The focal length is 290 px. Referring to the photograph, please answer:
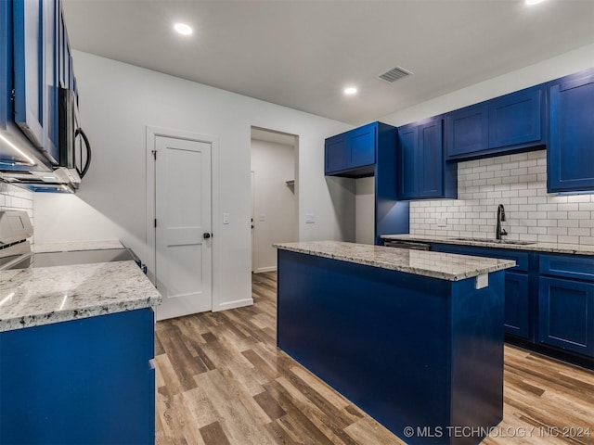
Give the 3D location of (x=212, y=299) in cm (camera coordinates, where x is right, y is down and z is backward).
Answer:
(-107, 97, -360)

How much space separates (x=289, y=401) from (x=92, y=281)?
4.62 ft

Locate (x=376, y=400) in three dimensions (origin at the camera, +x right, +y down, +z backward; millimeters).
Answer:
(470, 1058, -1695)

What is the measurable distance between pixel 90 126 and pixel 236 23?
1775 millimetres

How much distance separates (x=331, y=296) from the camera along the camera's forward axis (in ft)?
6.61

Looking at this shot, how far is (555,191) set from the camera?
2.60 metres

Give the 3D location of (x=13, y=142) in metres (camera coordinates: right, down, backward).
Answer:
(-0.80, -0.23, -0.81)

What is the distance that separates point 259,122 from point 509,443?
12.8ft

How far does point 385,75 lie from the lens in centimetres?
331

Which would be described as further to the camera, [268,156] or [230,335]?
[268,156]

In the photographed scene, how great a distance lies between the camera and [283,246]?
8.01ft

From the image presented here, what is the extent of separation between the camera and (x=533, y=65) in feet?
9.96

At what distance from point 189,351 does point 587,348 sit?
3240 millimetres

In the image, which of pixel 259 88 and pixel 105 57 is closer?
pixel 105 57

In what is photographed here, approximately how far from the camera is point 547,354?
8.18 feet

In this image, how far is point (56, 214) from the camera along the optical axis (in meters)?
2.70

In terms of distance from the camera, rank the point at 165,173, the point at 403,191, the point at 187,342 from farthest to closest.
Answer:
1. the point at 403,191
2. the point at 165,173
3. the point at 187,342

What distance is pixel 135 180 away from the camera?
3098mm

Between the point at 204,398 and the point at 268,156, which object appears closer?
the point at 204,398

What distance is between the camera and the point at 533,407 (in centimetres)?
181

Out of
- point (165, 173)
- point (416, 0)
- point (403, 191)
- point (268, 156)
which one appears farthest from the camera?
point (268, 156)

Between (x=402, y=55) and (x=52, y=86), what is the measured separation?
116 inches

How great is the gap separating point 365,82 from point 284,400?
3.43 meters
